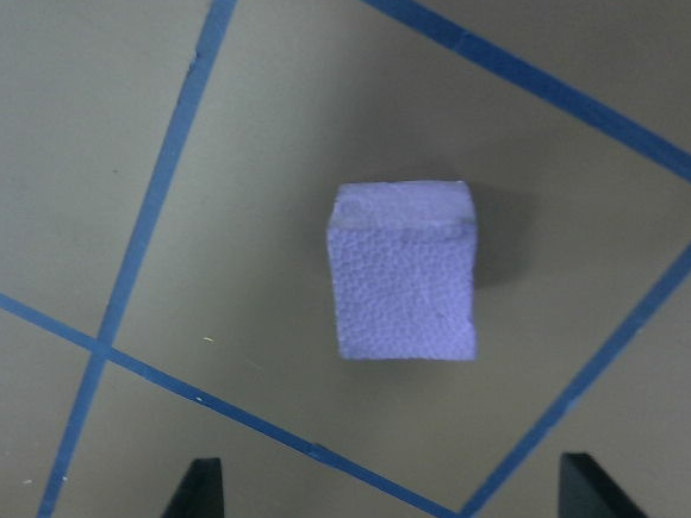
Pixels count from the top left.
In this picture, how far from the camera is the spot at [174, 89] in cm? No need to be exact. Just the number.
25
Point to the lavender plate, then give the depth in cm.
No lavender plate in view.
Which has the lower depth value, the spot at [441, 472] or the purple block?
purple block
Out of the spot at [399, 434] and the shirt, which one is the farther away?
No shirt in view.
